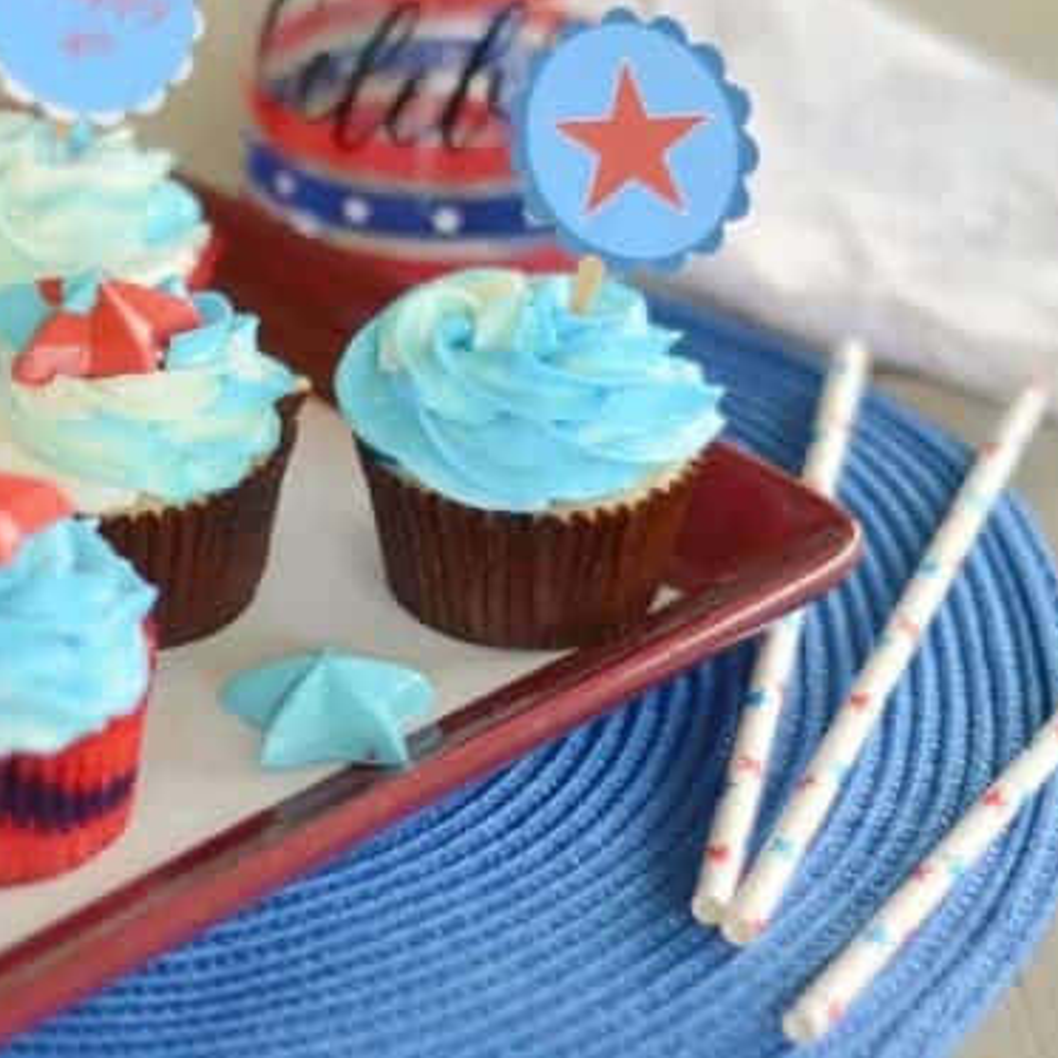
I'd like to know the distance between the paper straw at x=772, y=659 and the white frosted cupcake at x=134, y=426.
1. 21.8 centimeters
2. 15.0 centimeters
2.

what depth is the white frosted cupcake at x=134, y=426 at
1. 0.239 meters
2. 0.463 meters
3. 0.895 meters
3.

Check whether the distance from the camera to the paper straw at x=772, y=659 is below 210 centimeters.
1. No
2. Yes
2.

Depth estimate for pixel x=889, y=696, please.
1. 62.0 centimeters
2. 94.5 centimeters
2.

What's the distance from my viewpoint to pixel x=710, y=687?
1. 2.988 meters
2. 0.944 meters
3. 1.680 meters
2.

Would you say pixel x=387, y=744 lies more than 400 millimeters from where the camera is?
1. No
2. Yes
2.

